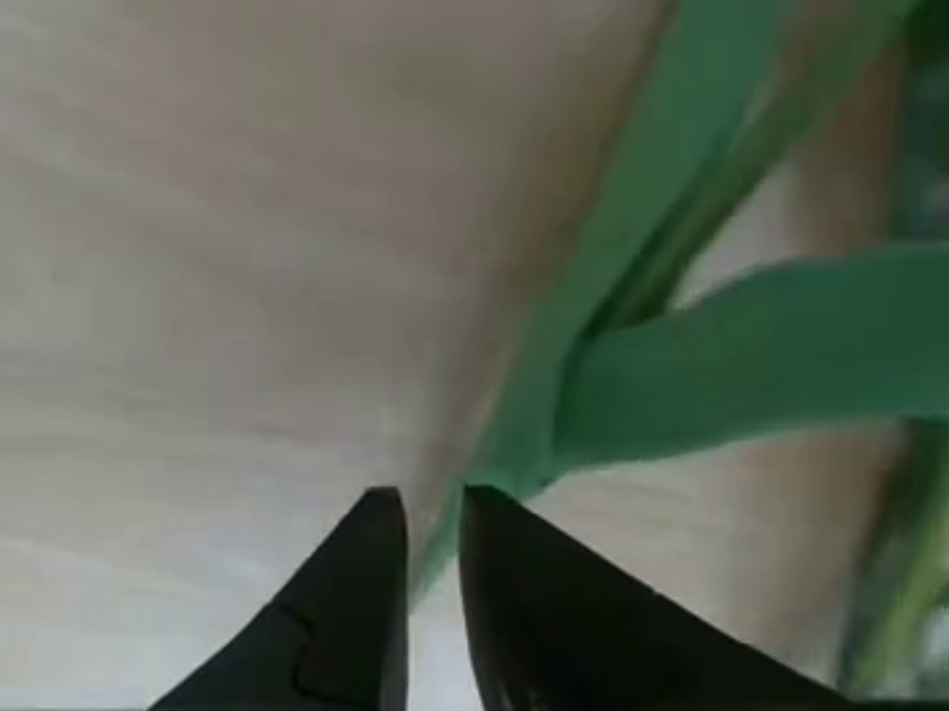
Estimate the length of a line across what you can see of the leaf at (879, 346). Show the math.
Actual span ≈ 1.5 cm
Endpoints: (867, 255), (889, 413)
Apparent span = √((889 − 867)² + (413 − 255)²) = 160 px
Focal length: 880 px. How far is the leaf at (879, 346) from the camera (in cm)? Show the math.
Depth = focal length × actual span ÷ apparent span = 880 × 1.5 ÷ 160 = 8.2 cm
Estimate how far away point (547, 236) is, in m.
0.113
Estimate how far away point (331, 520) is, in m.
0.134
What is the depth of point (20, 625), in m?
0.139
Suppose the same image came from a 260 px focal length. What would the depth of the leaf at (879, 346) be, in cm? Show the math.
Depth = focal length × actual span ÷ apparent span = 260 × 1.5 ÷ 160 = 2.4 cm
